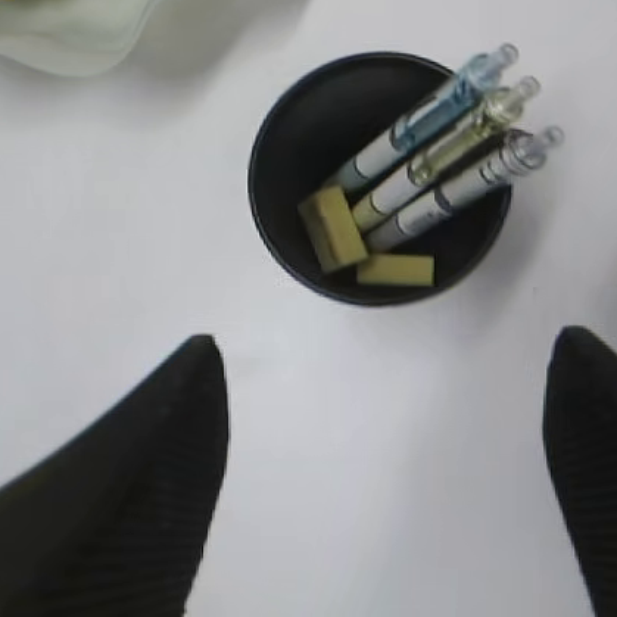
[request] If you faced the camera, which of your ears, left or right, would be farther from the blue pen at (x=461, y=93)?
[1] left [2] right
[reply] [2]
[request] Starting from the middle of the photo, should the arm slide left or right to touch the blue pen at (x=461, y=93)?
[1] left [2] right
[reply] [2]
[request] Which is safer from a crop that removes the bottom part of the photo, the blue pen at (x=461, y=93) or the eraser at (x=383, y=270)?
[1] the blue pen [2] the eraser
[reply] [1]
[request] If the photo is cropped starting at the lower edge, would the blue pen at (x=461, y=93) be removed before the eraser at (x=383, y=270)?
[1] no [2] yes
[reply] [1]
